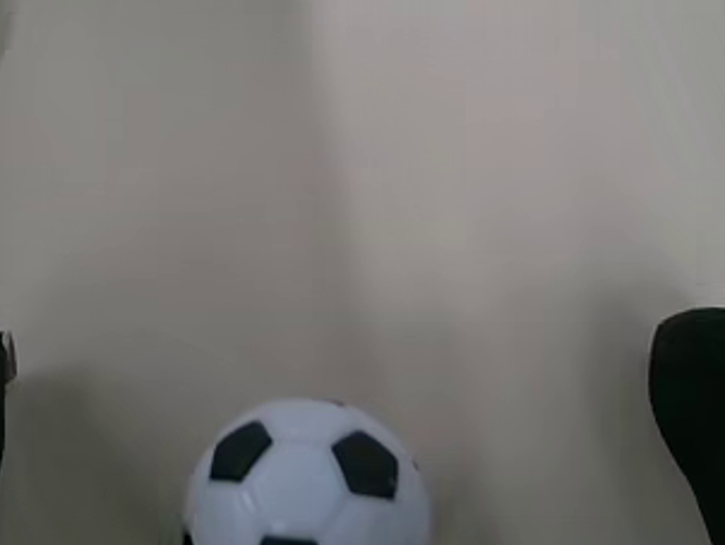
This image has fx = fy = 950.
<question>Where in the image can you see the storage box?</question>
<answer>not in view</answer>
